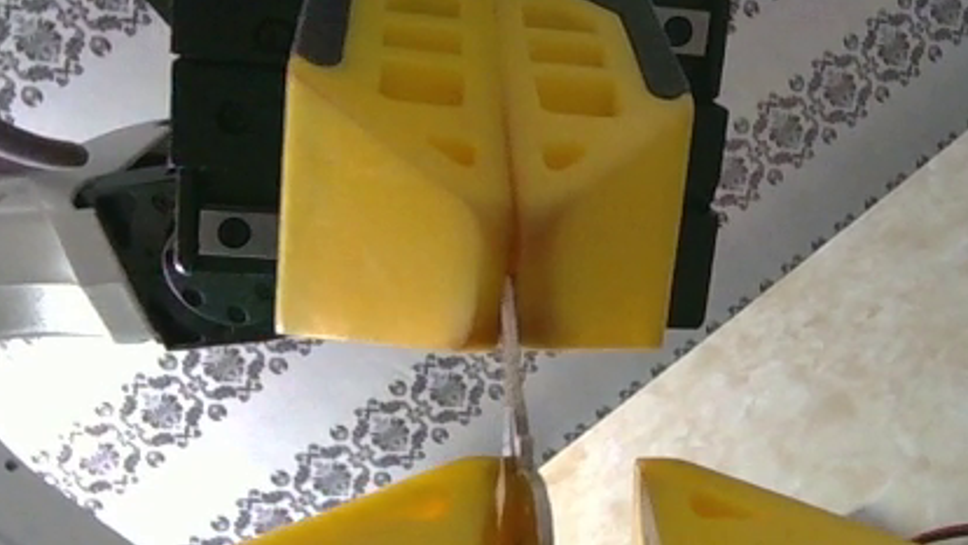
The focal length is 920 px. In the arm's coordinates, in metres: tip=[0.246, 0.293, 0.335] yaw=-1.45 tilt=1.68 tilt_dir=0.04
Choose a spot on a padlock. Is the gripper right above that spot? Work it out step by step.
Padlock: pixel (522, 522)
Spot straight below the gripper: below the picture
Error right in the picture: about 0.001 m
Error up in the picture: about -0.011 m, ignoring height (the point only appears above the landing spot because of the viewpoint)
Picture right, in the arm's axes = (cos(yaw), sin(yaw)) = (cos(-1.45), sin(-1.45)) = (0.121, -0.993)
Picture up, in the arm's axes = (-sin(yaw), cos(yaw)) = (0.993, 0.121)
Move = error right * picture right + error up * picture up = 0.001 * (0.121, -0.993) + (-0.011) * (0.993, 0.121) = (-0.011, -0.002) m
Target = tip + move = (0.246, 0.293) + (-0.011, -0.002) = (0.235, 0.291) m
Distance to move = sqrt((-0.011)^2 + (-0.002)^2) = 0.011 m
Lined up (within 0.02 m)? 0.011 < 0.02, so yes
